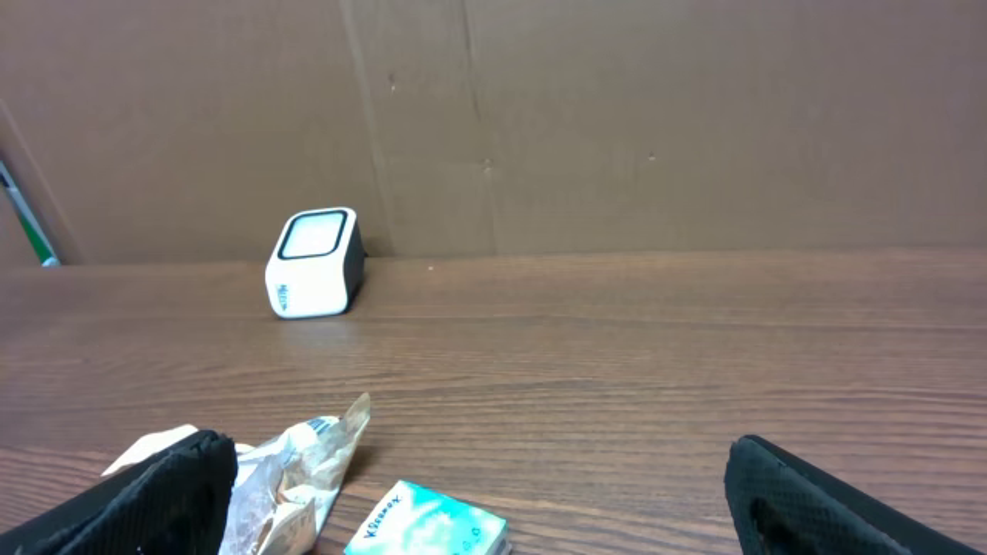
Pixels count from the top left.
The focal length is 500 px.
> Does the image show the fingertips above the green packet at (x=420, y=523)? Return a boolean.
True.
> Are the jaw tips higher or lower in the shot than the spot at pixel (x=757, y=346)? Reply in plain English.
The jaw tips are lower in the shot.
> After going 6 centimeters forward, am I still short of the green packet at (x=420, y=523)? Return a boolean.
True
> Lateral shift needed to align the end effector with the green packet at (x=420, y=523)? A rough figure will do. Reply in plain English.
It comes to 4 centimeters left.
